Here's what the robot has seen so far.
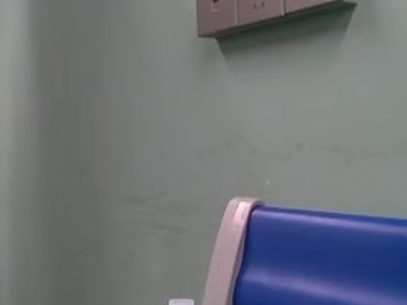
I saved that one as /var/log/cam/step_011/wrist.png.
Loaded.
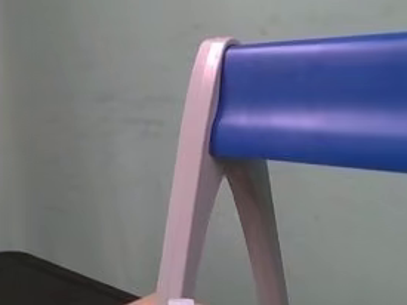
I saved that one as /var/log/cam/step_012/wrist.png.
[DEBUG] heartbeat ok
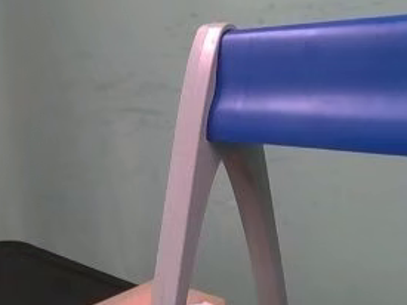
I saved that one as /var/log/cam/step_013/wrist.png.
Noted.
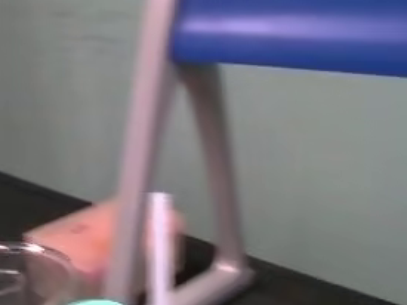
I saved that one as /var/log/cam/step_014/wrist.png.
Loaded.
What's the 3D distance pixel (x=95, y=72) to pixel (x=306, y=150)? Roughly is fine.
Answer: Approximately 17 inches
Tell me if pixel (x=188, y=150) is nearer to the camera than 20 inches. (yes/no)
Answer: No
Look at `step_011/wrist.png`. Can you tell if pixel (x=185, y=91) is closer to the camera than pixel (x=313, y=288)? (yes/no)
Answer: No
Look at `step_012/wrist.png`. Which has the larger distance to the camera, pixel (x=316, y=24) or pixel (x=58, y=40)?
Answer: Pixel (x=58, y=40)
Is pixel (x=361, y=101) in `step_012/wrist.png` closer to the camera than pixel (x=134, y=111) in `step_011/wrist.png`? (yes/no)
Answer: Yes
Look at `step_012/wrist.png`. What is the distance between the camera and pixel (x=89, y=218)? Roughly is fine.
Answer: Approximately 48 inches
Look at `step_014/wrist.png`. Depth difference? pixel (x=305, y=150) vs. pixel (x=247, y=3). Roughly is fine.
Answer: Approximately 18 inches
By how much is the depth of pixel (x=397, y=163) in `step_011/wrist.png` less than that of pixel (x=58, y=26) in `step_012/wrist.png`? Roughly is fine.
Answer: 17 inches
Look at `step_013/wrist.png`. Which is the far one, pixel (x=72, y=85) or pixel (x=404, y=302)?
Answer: Pixel (x=72, y=85)
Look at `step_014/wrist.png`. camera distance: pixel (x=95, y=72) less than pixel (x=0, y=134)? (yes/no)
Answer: Yes
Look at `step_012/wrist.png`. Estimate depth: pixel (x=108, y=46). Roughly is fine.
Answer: Approximately 42 inches
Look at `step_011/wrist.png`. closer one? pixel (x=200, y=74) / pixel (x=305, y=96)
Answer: Pixel (x=305, y=96)
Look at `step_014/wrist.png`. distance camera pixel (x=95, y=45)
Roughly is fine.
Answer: Approximately 41 inches
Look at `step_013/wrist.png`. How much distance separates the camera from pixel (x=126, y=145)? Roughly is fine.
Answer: Approximately 42 inches
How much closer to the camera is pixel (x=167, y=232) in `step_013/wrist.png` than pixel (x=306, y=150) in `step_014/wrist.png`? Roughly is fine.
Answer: 18 inches
